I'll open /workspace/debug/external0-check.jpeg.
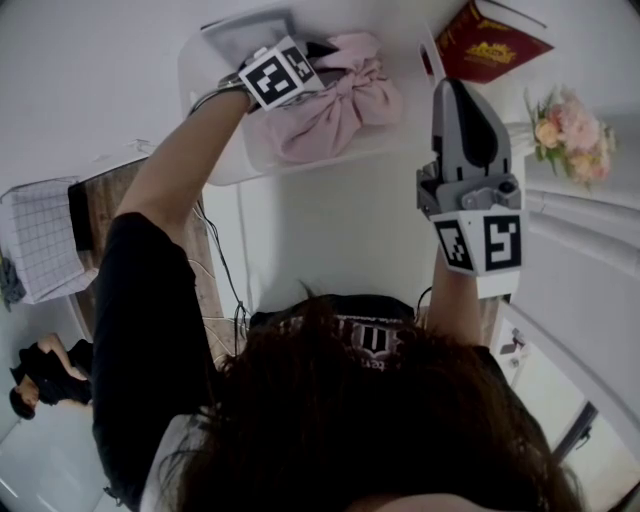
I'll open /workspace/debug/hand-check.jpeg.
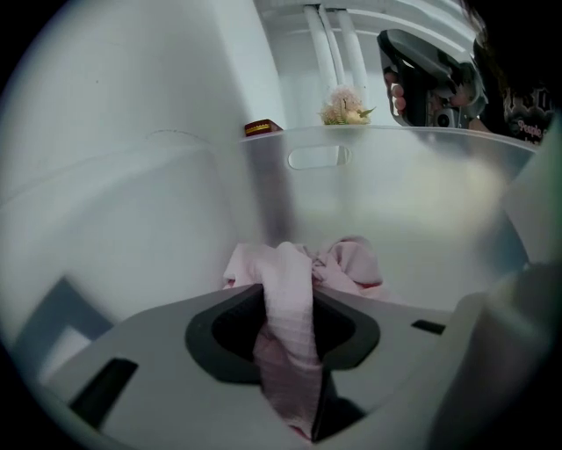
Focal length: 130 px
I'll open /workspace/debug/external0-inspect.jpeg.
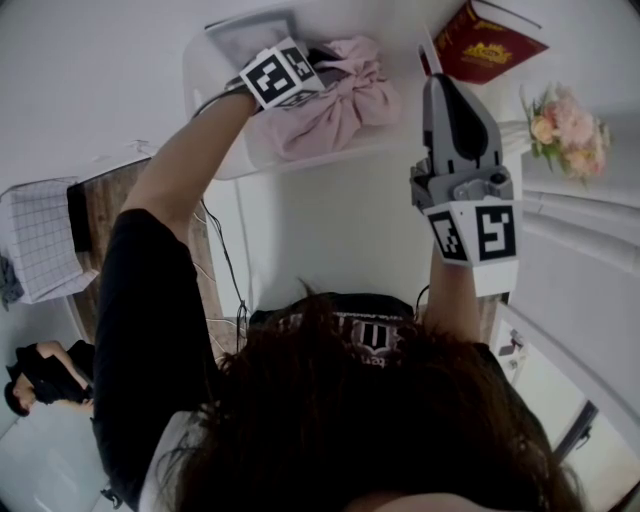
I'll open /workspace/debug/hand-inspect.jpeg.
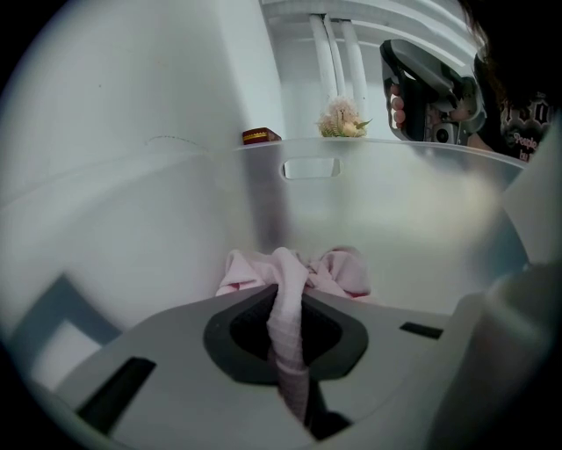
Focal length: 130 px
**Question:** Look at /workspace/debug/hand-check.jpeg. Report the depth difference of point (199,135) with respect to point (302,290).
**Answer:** I'd say 44 millimetres.

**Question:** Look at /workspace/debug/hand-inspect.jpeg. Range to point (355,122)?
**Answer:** Somewhere near 242 millimetres.

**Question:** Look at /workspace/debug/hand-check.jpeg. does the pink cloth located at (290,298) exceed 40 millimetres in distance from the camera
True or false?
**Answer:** True

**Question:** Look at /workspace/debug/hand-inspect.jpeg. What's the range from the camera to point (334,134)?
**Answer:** Its depth is about 262 millimetres.

